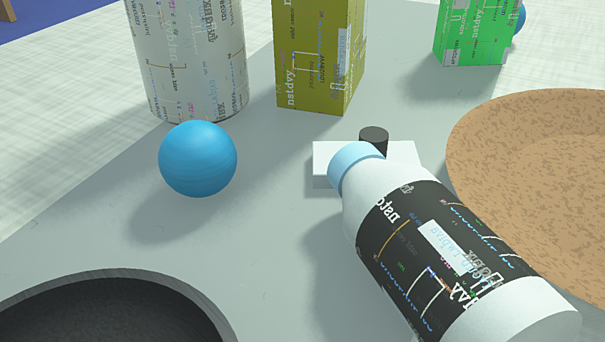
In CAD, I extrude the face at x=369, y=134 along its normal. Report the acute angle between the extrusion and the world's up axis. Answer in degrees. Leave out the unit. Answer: 0
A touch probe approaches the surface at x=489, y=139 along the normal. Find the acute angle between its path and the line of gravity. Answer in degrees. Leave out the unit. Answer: 23
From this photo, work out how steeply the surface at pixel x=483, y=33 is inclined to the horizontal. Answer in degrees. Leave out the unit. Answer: 90
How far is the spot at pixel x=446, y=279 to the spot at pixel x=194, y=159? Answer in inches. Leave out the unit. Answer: 5.4
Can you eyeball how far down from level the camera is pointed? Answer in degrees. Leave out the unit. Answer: 38
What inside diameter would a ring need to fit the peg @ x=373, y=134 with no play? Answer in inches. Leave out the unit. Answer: 0.7
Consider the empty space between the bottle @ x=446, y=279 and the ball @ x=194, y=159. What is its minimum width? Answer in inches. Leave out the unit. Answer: 2.0
